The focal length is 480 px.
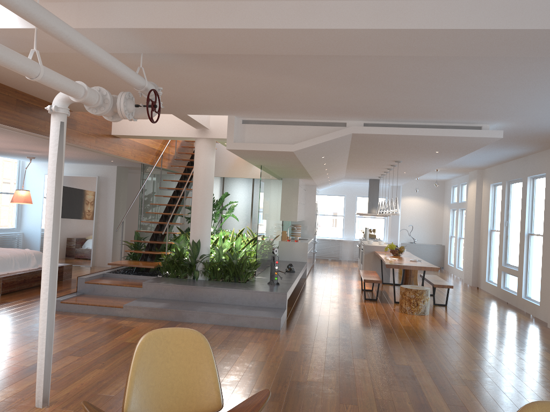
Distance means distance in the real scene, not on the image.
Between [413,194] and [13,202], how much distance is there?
11.2 metres

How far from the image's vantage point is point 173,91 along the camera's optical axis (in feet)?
16.6

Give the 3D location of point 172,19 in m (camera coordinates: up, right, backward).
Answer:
(1.19, -0.66, -3.05)

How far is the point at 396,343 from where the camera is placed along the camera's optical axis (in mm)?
5643

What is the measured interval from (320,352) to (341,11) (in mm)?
3546

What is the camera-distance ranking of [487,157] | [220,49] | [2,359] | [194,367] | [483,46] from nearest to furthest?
[194,367] → [483,46] → [220,49] → [2,359] → [487,157]

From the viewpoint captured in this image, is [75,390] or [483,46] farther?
[75,390]

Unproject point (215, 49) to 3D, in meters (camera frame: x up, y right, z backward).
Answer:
(1.12, -0.42, -3.40)

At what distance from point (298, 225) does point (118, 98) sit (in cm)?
928

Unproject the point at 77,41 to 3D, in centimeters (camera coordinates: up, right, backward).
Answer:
(94, -113, -272)

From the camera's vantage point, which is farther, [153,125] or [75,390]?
[153,125]

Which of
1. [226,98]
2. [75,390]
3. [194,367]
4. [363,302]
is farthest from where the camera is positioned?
[363,302]

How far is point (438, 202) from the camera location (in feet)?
48.9

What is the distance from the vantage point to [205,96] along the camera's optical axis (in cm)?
520

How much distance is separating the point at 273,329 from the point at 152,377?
3.37m

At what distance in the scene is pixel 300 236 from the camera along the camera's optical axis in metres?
12.7

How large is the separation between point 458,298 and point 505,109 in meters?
5.14

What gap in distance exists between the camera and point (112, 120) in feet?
12.6

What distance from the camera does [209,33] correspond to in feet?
10.2

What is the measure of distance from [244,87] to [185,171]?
5656 millimetres

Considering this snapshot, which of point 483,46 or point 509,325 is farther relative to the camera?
point 509,325

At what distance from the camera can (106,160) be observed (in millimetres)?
9639

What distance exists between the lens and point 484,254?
10.6 metres
